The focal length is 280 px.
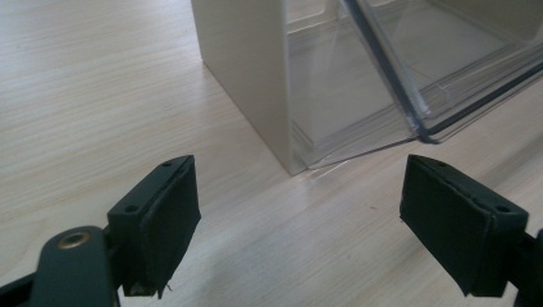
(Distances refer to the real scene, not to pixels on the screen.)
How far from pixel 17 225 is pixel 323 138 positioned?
0.558ft

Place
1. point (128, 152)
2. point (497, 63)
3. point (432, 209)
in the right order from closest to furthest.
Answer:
point (432, 209) → point (128, 152) → point (497, 63)

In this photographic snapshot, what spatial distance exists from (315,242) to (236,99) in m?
0.104

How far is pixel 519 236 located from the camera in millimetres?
63

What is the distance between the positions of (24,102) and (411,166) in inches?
9.22

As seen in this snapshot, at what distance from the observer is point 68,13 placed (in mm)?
251

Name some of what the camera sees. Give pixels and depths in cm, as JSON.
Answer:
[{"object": "drawer", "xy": [409, 63], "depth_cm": 22.6}]

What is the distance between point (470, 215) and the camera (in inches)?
2.71

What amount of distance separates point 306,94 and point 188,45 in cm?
10.9

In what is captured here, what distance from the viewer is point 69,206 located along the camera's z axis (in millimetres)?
144

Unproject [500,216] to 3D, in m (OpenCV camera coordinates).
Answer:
(0.052, 0.014, 0.063)

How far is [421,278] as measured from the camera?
0.131 metres

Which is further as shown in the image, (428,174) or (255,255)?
(255,255)

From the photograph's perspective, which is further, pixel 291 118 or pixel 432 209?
pixel 291 118

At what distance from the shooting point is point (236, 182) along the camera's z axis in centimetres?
15.7

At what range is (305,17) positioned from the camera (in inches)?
10.10

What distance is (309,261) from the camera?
0.437 feet

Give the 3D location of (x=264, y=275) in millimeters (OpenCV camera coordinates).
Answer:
(-3, 57, 129)
